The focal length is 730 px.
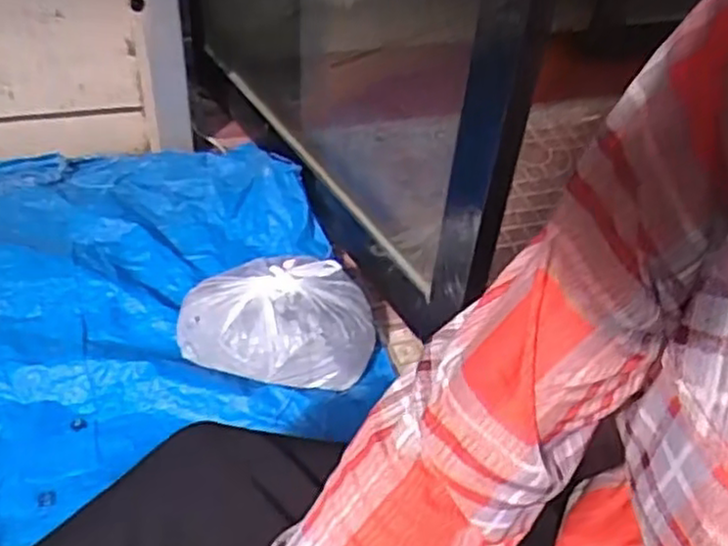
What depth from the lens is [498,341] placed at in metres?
0.318

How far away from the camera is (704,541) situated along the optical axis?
0.245 m

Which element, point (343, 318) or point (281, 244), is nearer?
point (343, 318)

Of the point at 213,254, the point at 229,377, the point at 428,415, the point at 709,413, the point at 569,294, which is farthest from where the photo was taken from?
the point at 213,254

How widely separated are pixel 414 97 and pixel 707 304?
161.4 cm

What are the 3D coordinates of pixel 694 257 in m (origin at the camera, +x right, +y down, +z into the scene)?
(0.114, -0.005, 0.253)

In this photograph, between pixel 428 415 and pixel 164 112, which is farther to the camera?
pixel 164 112

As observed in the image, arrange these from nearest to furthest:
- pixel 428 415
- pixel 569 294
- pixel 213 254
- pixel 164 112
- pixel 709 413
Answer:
pixel 709 413, pixel 569 294, pixel 428 415, pixel 213 254, pixel 164 112

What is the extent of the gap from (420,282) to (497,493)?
655 mm

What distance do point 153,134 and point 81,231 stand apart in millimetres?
301

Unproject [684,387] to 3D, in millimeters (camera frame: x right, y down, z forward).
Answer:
(109, 39, 249)

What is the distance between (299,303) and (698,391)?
809mm

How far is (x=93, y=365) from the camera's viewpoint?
1.019m

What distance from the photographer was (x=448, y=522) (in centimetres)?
36.9

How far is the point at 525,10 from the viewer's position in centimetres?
68.8

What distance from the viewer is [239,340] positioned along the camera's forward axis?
100.9cm

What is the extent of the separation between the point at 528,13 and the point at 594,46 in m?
1.458

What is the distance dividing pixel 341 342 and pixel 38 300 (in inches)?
18.38

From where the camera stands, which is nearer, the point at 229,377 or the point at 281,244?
the point at 229,377

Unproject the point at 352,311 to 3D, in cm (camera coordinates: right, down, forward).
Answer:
(-1.7, 5.7, 108.0)

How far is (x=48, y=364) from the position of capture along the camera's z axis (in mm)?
1012

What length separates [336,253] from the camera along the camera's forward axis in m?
1.284

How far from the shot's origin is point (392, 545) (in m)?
0.355
